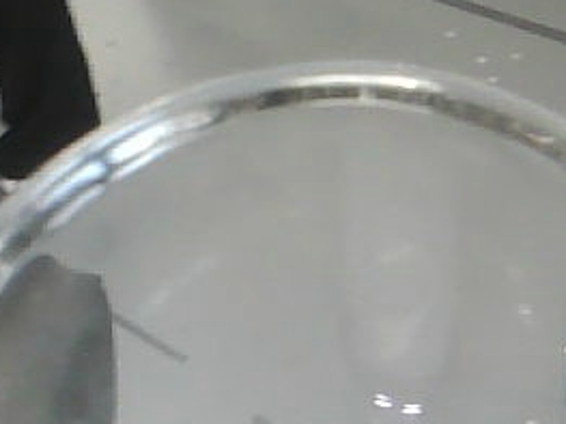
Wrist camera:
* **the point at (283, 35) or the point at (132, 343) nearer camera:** the point at (132, 343)
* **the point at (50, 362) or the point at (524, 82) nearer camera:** the point at (50, 362)
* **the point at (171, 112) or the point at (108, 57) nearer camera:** the point at (171, 112)
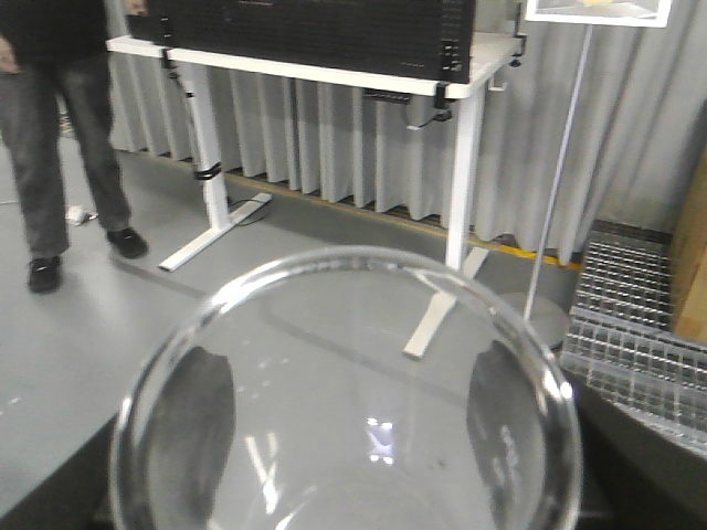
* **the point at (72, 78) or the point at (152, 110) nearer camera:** the point at (72, 78)
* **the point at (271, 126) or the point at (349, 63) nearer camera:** the point at (349, 63)
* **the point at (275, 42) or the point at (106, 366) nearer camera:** the point at (275, 42)
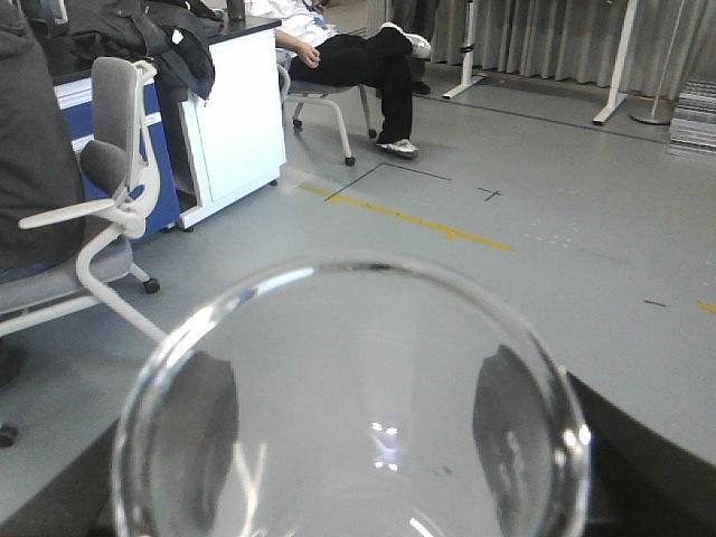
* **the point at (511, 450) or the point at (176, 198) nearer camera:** the point at (511, 450)
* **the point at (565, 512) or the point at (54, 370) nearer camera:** the point at (565, 512)
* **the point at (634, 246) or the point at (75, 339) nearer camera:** the point at (75, 339)
